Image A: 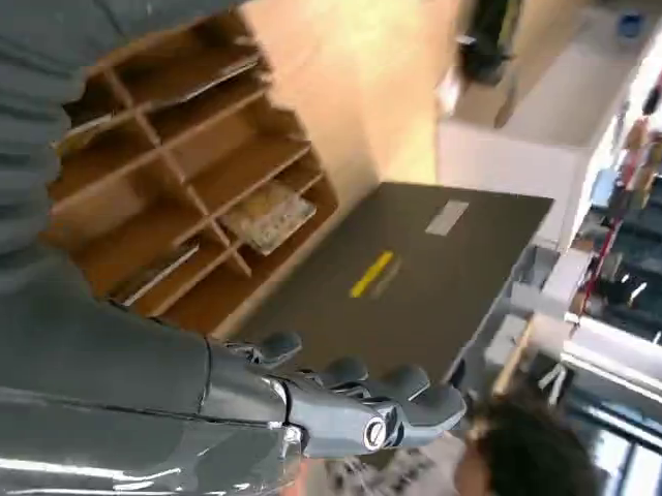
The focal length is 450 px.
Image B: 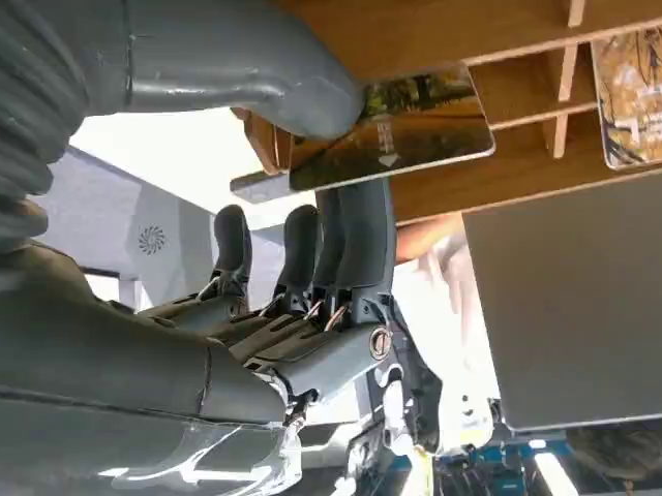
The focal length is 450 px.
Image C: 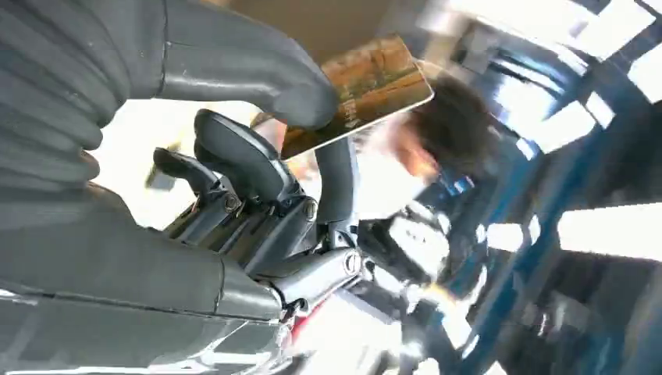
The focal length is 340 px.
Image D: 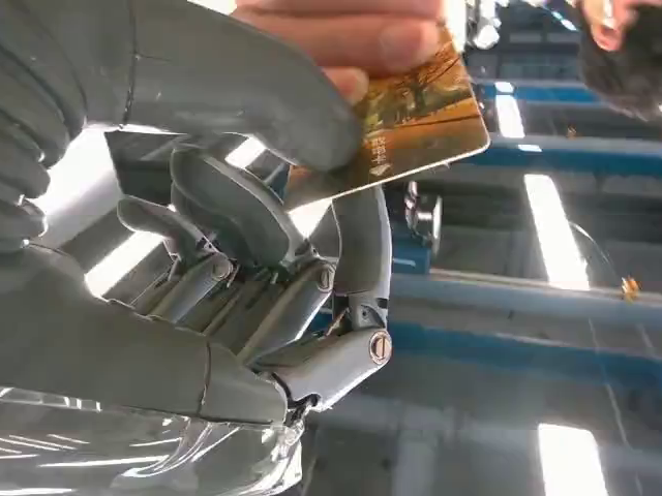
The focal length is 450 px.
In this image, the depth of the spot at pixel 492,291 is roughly 218.5 centimetres.
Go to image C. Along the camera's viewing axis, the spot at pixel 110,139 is 42.9 centimetres out.
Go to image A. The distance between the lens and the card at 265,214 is 32.3 centimetres.
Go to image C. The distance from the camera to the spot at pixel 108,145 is 42.9 centimetres.
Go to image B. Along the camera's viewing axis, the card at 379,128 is 12.3 centimetres out.
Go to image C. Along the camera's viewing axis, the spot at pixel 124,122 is 43.9 centimetres out.
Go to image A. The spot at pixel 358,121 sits 56.3 centimetres from the camera.
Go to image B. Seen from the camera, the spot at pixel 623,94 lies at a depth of 13.6 centimetres.
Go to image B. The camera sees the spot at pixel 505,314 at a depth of 29.4 centimetres.
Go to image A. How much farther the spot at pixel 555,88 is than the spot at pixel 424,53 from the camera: 37.8 centimetres.
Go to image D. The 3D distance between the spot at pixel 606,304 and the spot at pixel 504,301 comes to 45.1 centimetres.
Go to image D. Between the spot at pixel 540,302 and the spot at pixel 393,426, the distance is 92.1 centimetres.
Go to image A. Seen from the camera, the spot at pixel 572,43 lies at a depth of 111.2 centimetres.
